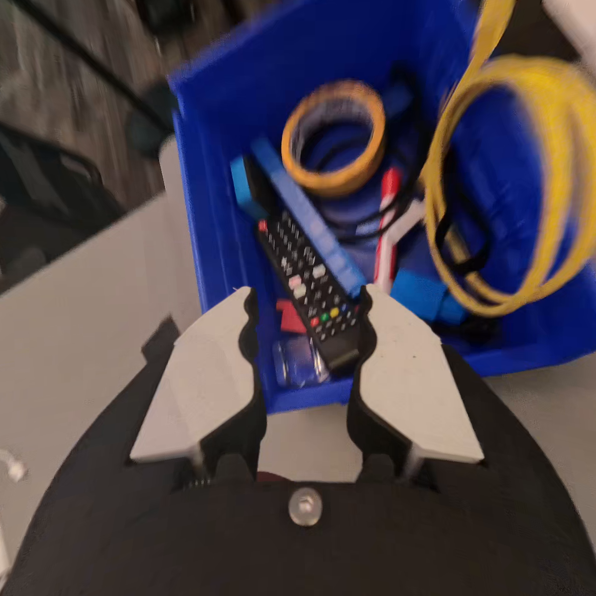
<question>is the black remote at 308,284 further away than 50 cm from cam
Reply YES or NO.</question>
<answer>NO</answer>
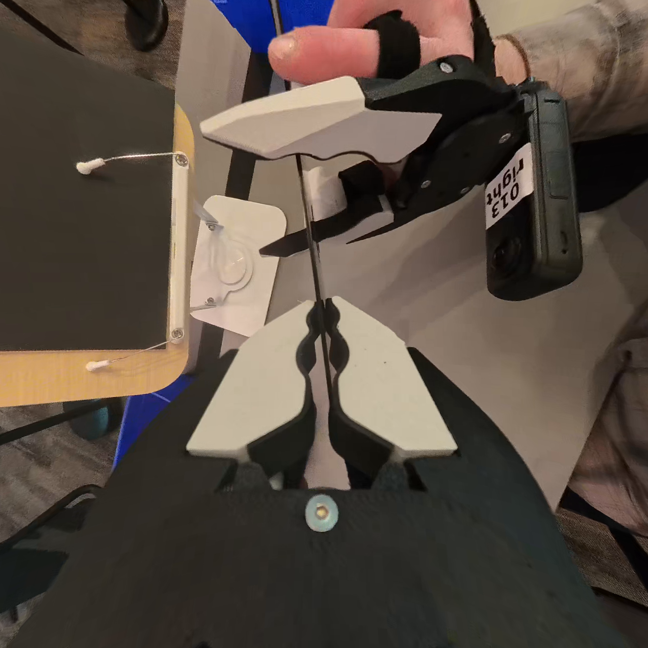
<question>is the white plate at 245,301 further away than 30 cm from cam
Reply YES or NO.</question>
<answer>YES</answer>
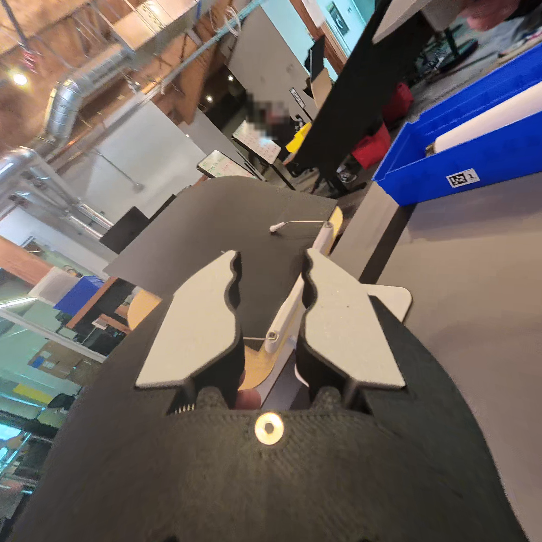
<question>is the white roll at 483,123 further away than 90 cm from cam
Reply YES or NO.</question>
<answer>NO</answer>
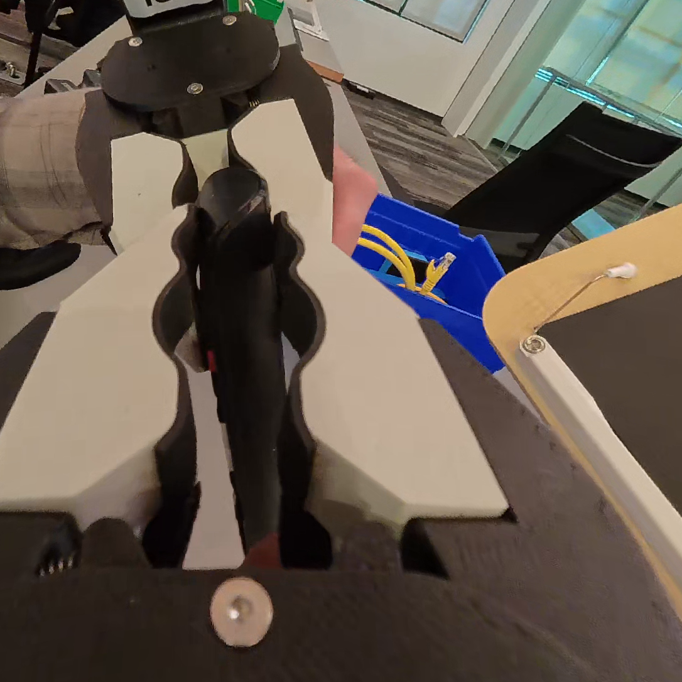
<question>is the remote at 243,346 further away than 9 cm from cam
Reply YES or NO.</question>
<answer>YES</answer>
